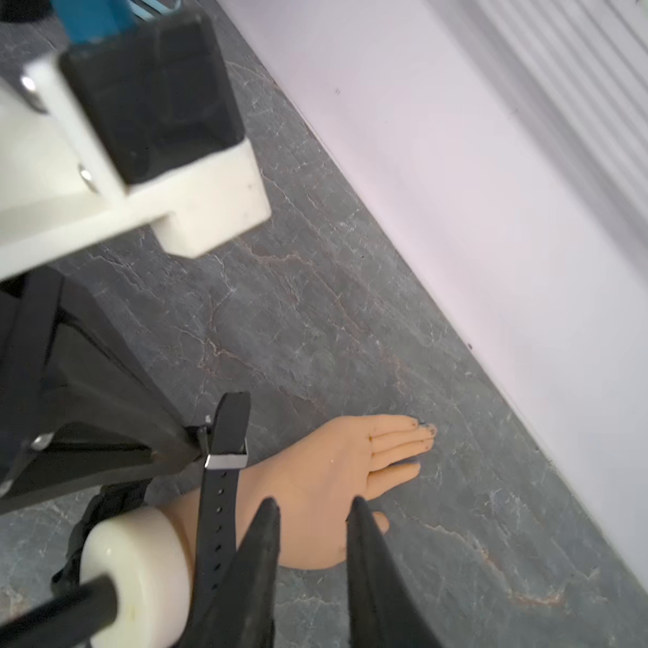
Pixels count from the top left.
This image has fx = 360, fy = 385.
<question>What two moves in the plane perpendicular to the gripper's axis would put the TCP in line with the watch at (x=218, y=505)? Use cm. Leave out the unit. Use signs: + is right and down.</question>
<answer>-4, 4</answer>
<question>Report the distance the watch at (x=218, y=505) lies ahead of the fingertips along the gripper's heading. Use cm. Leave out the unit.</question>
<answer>3</answer>
